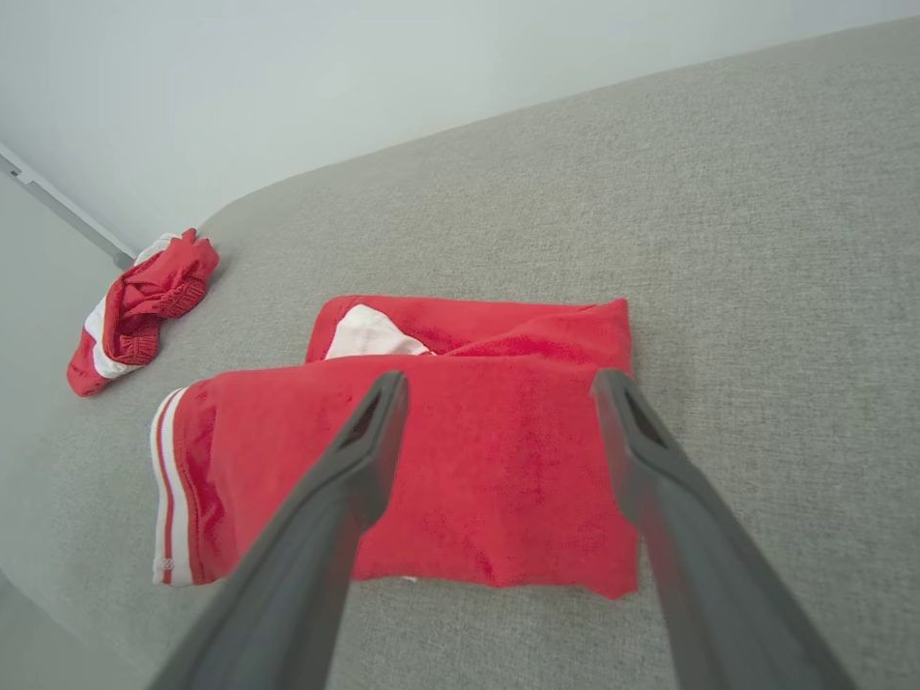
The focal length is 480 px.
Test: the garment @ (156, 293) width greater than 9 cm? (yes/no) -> no
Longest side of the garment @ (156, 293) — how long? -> 17.6 cm
